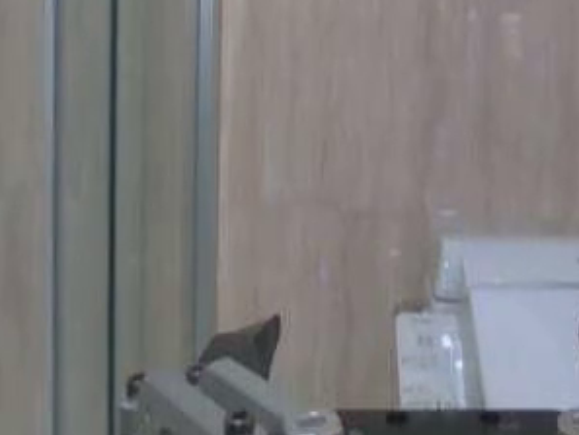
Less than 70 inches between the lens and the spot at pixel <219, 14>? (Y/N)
Y
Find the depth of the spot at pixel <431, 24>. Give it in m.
1.049
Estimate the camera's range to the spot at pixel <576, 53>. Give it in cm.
102.3
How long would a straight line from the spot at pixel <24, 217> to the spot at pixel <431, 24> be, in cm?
73.0
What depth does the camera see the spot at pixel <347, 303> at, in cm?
111.4
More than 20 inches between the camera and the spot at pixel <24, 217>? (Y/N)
Y
